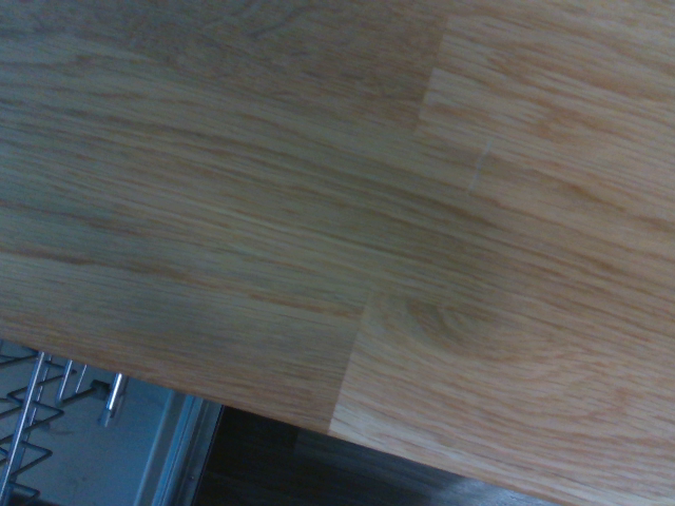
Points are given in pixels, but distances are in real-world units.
Operator: Point (520, 149) is how far from point (633, 236)? Tell me briefly.
Robot: They're about 4 centimeters apart.
Operator: Point (612, 181) is how far from point (158, 136)? Tell me briefly.
Robot: They're about 13 centimeters apart.
Operator: Point (609, 88) is how far from point (486, 337)? Tell me briefly.
Robot: They're about 8 centimeters apart.
Operator: From where this photo was taken, how far away is point (520, 149)? Tell me briefly.
Robot: 19 centimeters from the camera.
